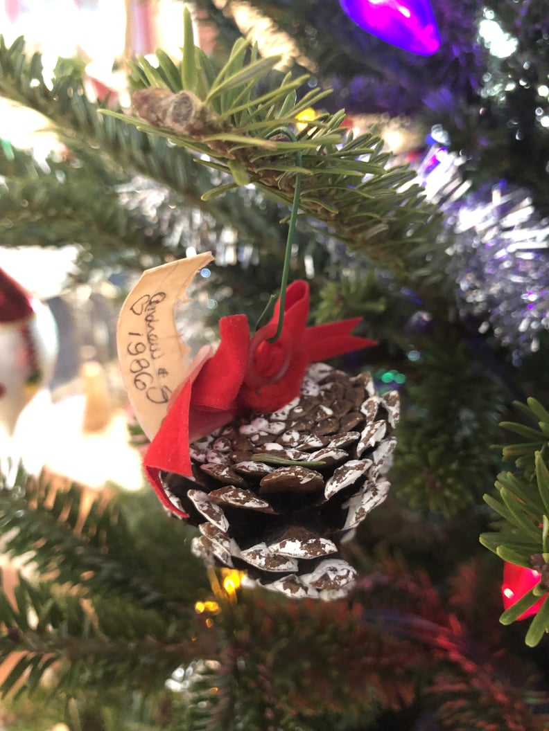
Depth to the red felt bow at (245, 378), please. 20.3 cm
What's the distance to the christmas tree branch at (268, 159) from the camera position? 16.6 cm
What's the range from the camera to the paper tag at (154, 339)? 20.2 cm
